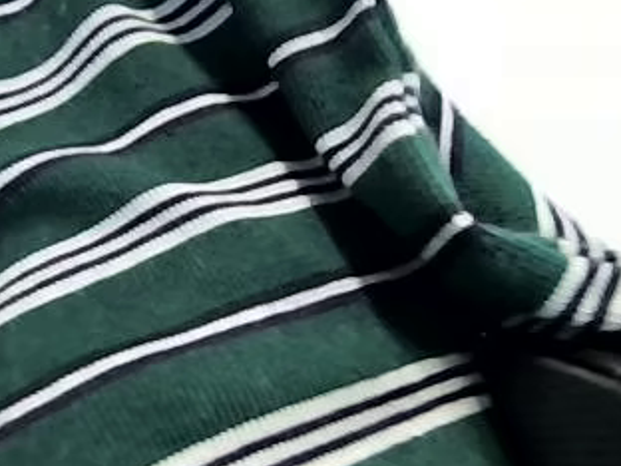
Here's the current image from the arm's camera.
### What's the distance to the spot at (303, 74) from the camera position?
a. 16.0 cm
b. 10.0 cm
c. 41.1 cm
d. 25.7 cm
b

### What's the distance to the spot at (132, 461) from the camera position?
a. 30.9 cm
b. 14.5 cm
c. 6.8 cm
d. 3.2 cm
c

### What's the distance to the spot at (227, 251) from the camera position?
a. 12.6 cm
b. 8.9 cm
b

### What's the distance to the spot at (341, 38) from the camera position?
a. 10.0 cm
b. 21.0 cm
a

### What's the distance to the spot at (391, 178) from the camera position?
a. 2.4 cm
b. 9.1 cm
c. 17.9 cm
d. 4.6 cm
b

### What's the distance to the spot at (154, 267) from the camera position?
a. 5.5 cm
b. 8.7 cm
b

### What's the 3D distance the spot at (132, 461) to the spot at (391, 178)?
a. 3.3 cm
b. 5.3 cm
b

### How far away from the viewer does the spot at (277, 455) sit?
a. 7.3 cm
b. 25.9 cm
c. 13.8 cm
a

